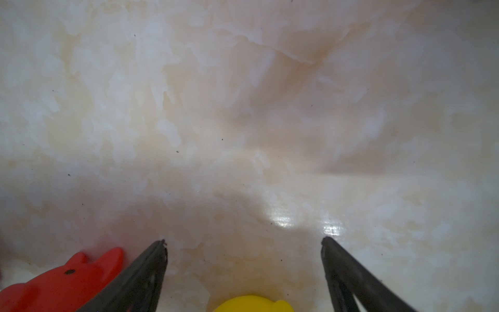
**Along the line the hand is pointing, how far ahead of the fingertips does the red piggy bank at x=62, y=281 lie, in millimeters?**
approximately 23 mm

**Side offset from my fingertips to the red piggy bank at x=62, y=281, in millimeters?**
154 mm to the left

